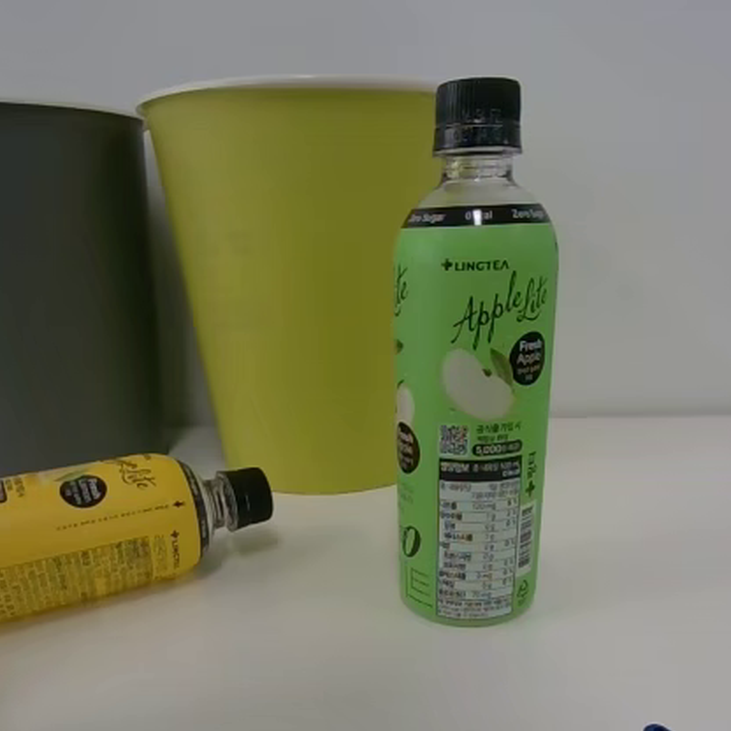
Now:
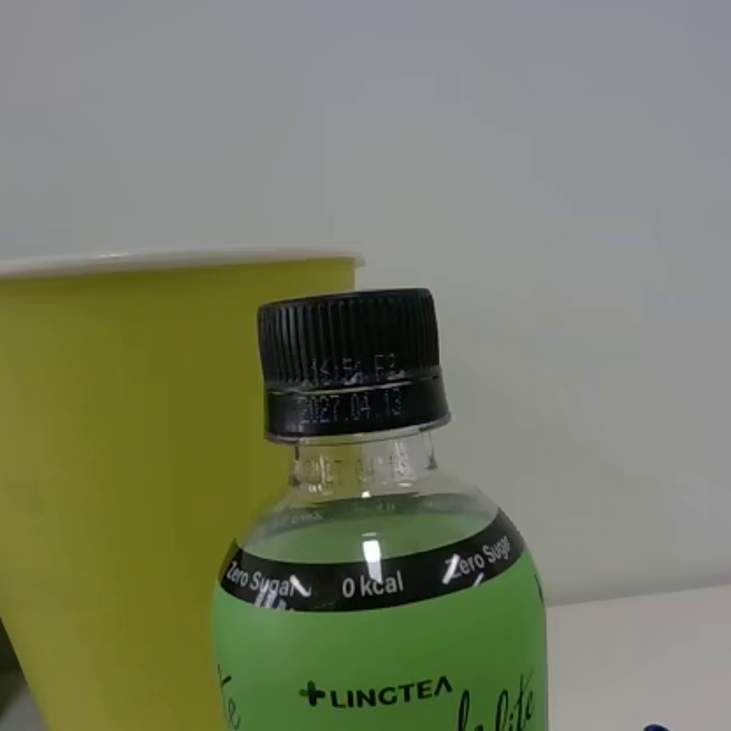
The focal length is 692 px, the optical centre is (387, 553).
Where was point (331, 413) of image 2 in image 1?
[468, 136]
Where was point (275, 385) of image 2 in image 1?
[441, 125]
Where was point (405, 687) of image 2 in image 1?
[488, 262]
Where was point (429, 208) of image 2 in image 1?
[530, 69]
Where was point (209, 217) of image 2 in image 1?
[358, 66]
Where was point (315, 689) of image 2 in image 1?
[448, 262]
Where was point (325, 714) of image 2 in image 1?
[451, 274]
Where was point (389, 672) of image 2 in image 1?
[482, 254]
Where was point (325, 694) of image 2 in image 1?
[452, 264]
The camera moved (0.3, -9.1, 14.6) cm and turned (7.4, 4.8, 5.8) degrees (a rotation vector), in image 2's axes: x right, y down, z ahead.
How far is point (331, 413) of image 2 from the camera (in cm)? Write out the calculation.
In image 1: (468, 136)
Lens distortion: small
With the camera's turn undone = (468, 136) rotated by (-7.4, -4.8, -5.8) degrees = (371, 248)
Disparity in y = 248 − 413 = -165 px
Pixels from centre = 248 − 553 = -305 px
Depth = (focal length × move down − pixels from centre × move ahead) / disparity = (692 × (-9.1) − (-305) × 14.6) / (-165) = (-6297.2 − (-4453)) / (-165) = -1844.2 / (-165) = 11.2 cm
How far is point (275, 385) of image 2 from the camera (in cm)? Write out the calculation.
In image 1: (441, 125)
Lens distortion: small
With the camera's turn undone = (441, 125) rotated by (-7.4, -4.8, -5.8) degrees = (345, 240)
Disparity in y = 240 − 385 = -145 px
Pixels from centre = 240 − 553 = -313 px
Depth = (focal length × move down − pixels from centre × move ahead) / disparity = (692 × (-9.1) − (-313) × 14.6) / (-145) = (-6297.2 − (-4569.8)) / (-145) = -1727.4 / (-145) = 11.9 cm
